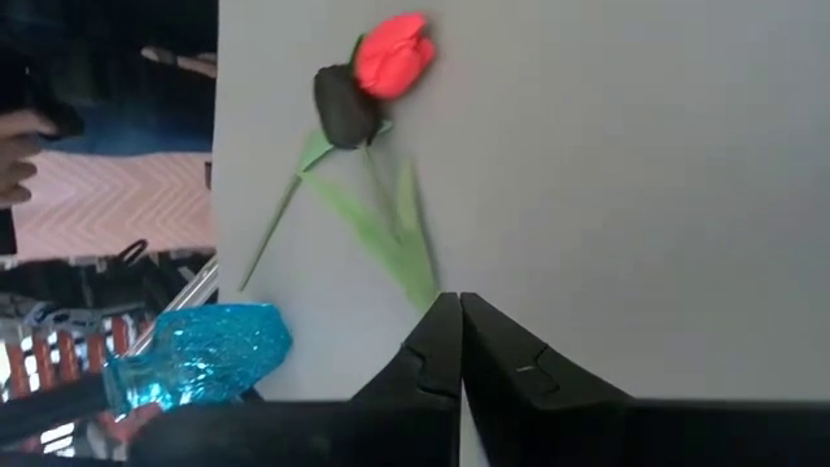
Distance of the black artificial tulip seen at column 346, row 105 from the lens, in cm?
22.4 cm, roughly.
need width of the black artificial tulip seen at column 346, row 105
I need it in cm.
roughly 3.0 cm
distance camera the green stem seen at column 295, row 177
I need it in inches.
The depth is 12.6 in.
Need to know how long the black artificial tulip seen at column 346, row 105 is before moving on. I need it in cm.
I make the black artificial tulip seen at column 346, row 105 about 4.4 cm.
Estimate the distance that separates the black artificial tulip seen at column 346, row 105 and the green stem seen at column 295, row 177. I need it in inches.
My estimate is 4.4 in.
